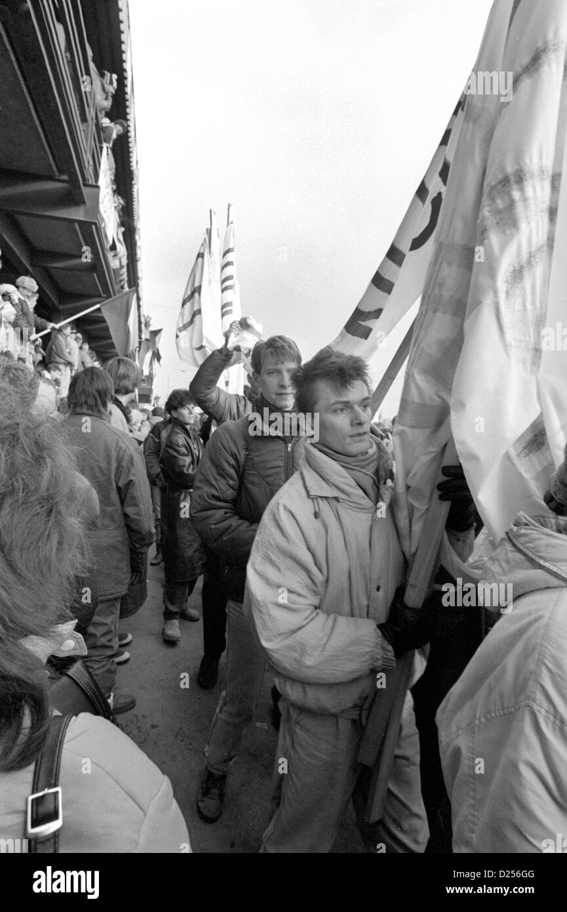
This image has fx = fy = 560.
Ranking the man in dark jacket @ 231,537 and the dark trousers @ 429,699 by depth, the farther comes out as the man in dark jacket.
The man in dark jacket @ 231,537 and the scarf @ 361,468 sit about 0.62 m from each other.
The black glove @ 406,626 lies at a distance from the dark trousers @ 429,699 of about 0.28 m.
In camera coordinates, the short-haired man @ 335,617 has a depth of 1.42 m.
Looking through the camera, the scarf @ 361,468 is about 1.55 m away.
